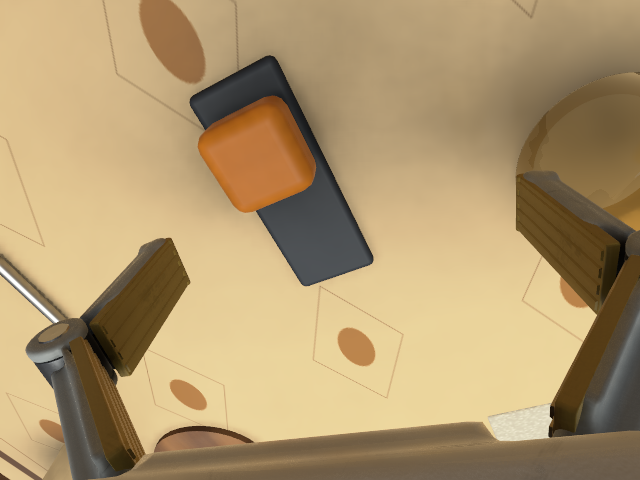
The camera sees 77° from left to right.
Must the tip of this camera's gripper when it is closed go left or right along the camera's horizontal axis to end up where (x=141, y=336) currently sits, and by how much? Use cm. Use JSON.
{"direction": "left", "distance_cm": 7.3}

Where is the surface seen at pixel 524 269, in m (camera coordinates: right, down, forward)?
(0.124, 0.018, 0.244)

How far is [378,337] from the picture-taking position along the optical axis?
0.282 m

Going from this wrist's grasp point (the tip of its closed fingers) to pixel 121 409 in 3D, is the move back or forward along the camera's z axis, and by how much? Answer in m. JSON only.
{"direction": "back", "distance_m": 0.063}

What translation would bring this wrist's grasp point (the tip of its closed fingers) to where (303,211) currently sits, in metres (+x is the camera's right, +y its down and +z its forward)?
(-0.017, -0.013, 0.054)

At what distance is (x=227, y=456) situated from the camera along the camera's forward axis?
6.0 cm

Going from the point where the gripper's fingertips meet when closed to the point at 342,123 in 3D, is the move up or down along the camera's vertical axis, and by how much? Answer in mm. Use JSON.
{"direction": "up", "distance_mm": 56}

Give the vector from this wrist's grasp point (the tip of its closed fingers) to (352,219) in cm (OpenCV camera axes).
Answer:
(1.1, -0.8, 5.7)

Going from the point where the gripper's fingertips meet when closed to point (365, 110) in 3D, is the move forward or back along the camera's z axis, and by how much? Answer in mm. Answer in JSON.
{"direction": "forward", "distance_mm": 28}

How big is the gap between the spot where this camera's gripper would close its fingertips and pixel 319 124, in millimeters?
65

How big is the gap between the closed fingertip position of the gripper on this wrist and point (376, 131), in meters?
0.065

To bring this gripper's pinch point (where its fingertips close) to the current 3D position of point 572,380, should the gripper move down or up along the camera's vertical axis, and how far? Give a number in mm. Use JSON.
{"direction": "down", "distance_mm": 29}

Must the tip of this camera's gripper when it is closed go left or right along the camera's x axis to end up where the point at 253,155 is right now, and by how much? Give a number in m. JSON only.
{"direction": "left", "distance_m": 0.038}

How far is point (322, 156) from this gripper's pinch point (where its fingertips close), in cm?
5.7

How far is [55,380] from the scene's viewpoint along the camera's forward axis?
115 mm

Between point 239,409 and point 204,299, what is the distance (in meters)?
0.120

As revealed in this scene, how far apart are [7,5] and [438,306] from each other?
0.280m

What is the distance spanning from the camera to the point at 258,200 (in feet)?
0.635

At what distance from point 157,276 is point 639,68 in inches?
9.09

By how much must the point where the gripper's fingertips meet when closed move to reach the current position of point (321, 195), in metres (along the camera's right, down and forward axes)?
(-0.007, -0.021, 0.048)
